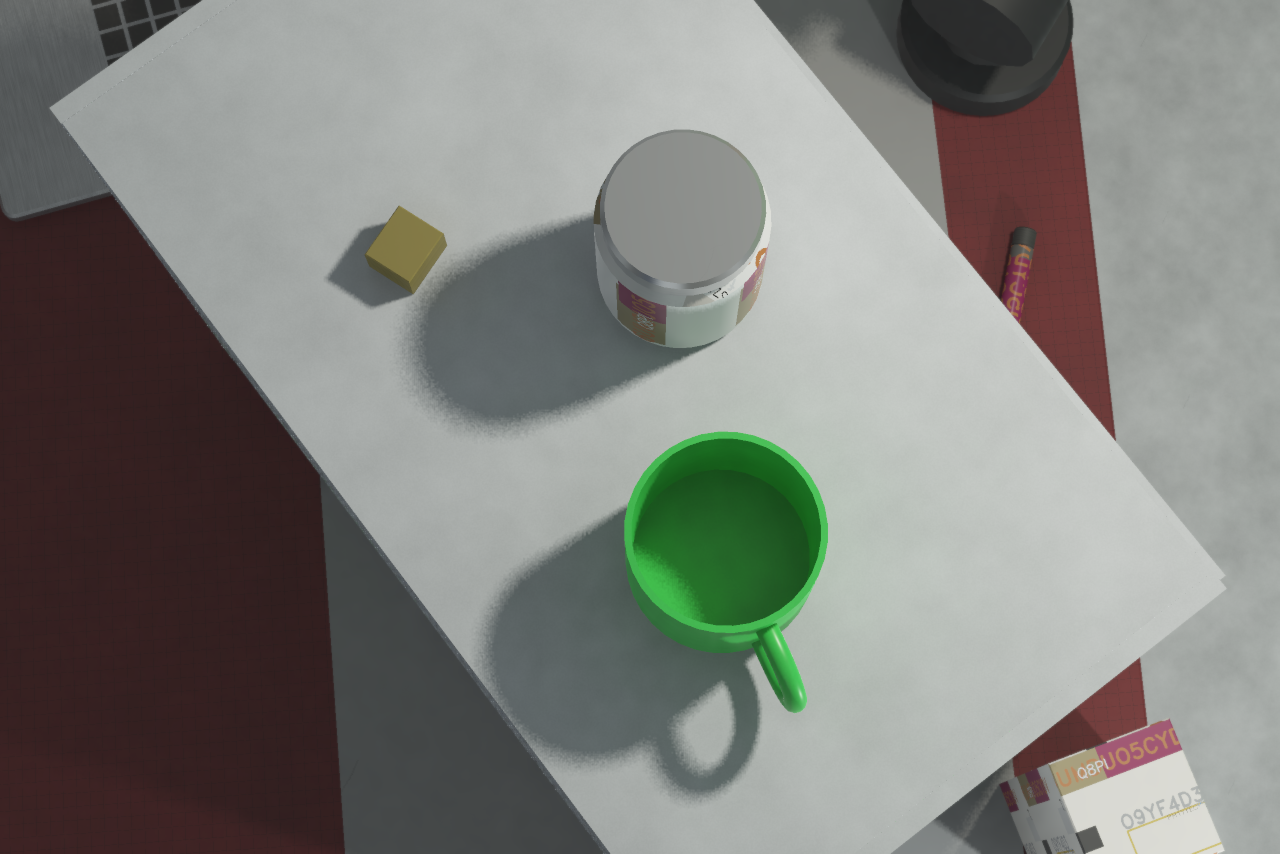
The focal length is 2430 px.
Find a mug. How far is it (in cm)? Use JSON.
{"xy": [727, 549], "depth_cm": 109.6}
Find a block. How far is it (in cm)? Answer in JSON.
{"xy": [406, 249], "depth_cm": 110.7}
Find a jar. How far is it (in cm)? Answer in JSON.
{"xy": [681, 238], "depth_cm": 102.5}
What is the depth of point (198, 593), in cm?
158.6
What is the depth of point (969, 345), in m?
1.119
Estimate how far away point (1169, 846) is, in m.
1.359
